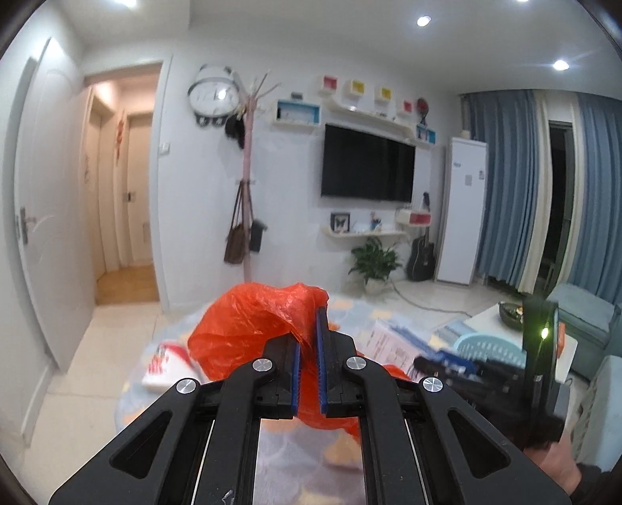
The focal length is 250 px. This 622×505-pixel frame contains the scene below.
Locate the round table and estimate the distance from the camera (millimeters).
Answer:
[270, 446], 216 millimeters

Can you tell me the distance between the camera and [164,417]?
0.048 m

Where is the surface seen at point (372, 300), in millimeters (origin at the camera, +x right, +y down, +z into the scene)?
(562, 436, 2153)

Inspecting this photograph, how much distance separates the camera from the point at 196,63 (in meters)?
1.258

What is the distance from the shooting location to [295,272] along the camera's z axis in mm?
2066

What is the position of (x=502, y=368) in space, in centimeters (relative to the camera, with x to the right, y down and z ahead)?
(20.0, 12.0, 17.4)

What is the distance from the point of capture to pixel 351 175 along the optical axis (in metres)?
1.984

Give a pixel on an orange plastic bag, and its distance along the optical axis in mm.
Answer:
(246,331), 111 mm

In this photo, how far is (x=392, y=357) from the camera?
9.63 inches

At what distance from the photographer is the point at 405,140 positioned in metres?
2.201

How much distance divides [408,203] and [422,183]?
0.341m

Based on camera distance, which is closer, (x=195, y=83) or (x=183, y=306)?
(x=195, y=83)

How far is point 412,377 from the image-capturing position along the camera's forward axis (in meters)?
0.212

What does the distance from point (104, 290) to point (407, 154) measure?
345.2 centimetres

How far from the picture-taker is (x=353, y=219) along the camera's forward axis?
7.149 ft

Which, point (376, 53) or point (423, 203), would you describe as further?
point (423, 203)

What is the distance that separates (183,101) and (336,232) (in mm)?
1644

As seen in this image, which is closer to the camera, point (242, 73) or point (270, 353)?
point (270, 353)

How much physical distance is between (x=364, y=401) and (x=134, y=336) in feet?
6.240
